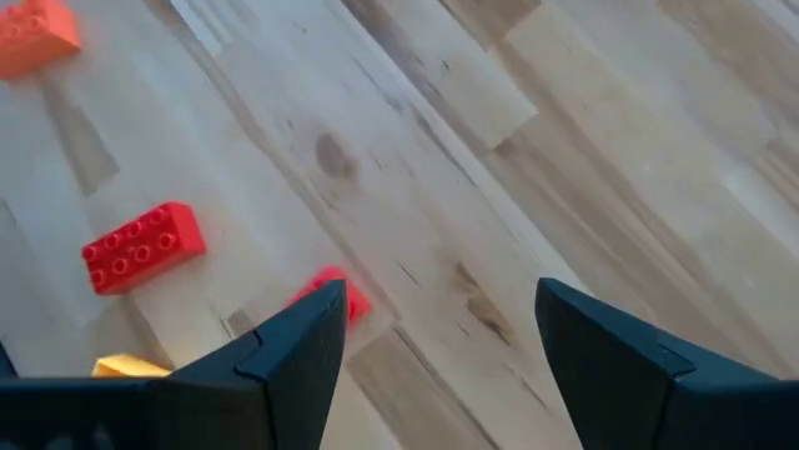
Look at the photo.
**Question:** What translation, sideways and vertical only, points the jaws at the yellow block seen at (x=122, y=364) in inches? Digits only. Count right and up as positive.
**Answer:** (-6.9, -4.0)

**Question:** sideways and vertical correction to aim the gripper at the orange-red block seen at (x=40, y=38) in inches? Digits only. Use signs: + is right and up.
**Answer:** (-10.0, 3.1)

**Question:** Along the approach direction, how far is the red block seen at (x=156, y=241) past the fingertips in inches? Digits only.
**Answer:** 4.6

**Question:** State the lateral offset of the red block seen at (x=156, y=241) with respect to the gripper tips. Answer in inches. Digits only. Count right as positive.
**Answer:** -6.1

**Question:** Approach-axis distance from fingertips to the yellow block seen at (x=122, y=364), please. Answer in inches. Digits only.
**Answer:** 3.6

